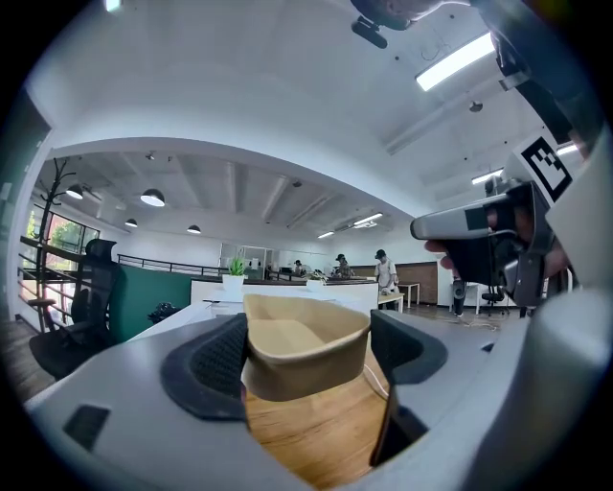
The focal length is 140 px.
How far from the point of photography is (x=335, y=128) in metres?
1.794

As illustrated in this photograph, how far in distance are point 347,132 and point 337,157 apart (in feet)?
2.346

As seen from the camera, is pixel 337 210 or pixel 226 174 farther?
pixel 337 210

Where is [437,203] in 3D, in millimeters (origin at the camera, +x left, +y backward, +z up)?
(-3922, -3427, 1251)

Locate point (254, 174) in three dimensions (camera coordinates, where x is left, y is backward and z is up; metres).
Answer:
(1.472, -3.595, 1.948)

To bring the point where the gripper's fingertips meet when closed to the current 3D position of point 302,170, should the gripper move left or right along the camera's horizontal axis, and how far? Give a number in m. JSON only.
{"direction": "left", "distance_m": 0.070}

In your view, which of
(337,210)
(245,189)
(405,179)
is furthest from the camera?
(337,210)

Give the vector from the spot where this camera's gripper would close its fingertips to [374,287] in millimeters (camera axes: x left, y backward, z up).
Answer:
(-753, -1411, -428)

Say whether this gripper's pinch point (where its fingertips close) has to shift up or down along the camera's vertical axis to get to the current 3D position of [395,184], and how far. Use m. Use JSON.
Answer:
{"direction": "up", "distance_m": 1.147}

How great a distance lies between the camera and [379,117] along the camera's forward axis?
6.114ft

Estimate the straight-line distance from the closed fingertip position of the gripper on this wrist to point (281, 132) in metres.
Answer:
1.826

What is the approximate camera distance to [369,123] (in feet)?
6.625

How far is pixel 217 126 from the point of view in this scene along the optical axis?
1039 millimetres

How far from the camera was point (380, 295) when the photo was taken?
81.72 inches

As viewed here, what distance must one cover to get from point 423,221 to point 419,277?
534.2 centimetres

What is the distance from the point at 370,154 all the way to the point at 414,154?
4.498 ft

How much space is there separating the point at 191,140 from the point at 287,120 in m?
1.121

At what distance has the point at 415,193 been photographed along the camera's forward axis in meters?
2.680

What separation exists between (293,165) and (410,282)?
505.3cm

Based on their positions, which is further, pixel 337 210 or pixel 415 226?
pixel 337 210

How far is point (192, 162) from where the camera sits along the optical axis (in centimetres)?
281.4

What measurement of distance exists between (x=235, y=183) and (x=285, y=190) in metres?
1.571

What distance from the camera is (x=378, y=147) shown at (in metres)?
2.234

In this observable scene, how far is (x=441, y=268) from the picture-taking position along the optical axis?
3.367m

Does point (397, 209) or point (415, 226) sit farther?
point (397, 209)

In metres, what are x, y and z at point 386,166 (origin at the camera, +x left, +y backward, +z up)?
(-1.420, -2.237, 1.424)

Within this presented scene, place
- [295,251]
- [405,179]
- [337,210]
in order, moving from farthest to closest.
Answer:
1. [295,251]
2. [337,210]
3. [405,179]
